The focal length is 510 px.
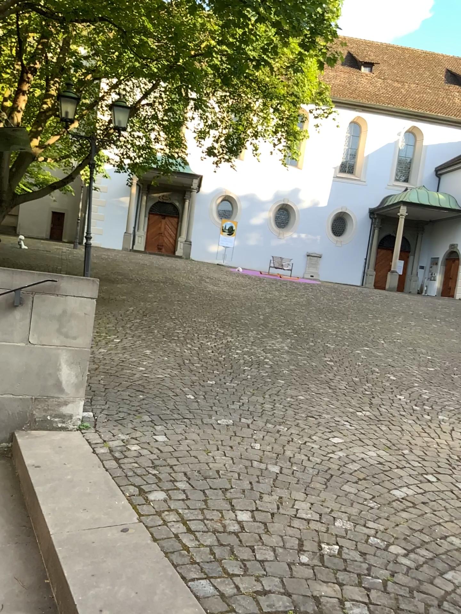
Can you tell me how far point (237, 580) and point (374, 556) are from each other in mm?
635

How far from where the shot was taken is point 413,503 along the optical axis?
2.63m

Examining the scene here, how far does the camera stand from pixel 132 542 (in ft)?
6.16

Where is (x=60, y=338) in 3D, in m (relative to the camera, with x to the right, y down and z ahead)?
(-1.01, 0.23, 3.06)

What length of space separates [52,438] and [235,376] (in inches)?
89.8

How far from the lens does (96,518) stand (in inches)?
79.8

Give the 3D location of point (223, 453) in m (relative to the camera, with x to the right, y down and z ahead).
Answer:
(-0.04, 0.88, 2.96)

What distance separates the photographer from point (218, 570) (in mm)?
1789

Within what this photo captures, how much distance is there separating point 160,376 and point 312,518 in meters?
2.44

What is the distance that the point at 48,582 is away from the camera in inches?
70.3

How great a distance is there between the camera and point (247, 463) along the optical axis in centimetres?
286

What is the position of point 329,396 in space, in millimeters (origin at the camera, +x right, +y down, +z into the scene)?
(906, 872, 4691)

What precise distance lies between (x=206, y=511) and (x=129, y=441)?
2.88 ft

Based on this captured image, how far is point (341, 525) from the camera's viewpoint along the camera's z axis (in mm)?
2283

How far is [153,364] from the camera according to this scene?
4.88m

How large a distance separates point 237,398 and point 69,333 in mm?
1628

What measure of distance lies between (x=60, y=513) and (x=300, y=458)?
1.49 m

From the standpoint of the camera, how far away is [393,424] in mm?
4035
